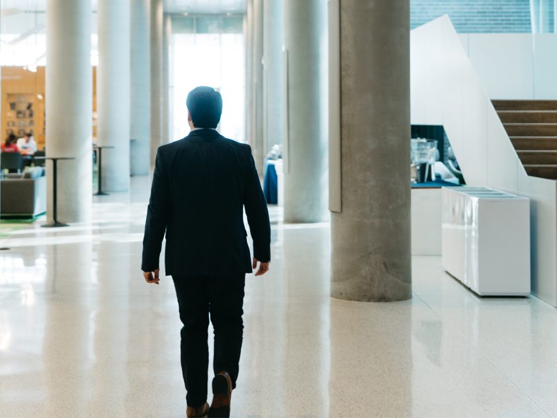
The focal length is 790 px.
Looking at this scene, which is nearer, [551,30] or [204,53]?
[551,30]

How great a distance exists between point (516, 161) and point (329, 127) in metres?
1.91

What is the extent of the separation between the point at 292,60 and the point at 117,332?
27.3 feet

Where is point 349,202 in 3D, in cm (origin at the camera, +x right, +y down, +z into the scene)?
(60, -5, 668)

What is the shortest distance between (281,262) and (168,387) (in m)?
4.75

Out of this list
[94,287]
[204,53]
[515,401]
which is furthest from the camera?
[204,53]

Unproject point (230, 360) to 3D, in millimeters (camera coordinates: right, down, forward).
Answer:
(-214, 681, 3528)

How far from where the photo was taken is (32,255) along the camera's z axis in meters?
9.37

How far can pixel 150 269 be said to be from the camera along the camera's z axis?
11.5 feet

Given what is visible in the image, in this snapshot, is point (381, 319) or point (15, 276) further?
point (15, 276)

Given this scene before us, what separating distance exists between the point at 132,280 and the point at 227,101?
4029cm

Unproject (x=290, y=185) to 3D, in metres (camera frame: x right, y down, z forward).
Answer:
(0.19, -0.39, 13.09)

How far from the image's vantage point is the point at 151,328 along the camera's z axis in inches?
218

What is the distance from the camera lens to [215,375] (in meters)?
3.48

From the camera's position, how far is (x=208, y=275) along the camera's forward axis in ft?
11.3

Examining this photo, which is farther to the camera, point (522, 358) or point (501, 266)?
point (501, 266)

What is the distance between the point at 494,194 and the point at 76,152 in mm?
7744

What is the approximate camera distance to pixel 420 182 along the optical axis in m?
10.3

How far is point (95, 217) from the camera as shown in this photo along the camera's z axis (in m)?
14.1

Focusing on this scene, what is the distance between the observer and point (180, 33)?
4539cm

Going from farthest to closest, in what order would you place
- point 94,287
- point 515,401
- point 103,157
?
point 103,157, point 94,287, point 515,401

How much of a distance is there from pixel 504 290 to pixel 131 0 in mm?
24532

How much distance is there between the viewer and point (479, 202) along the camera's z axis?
22.4 feet
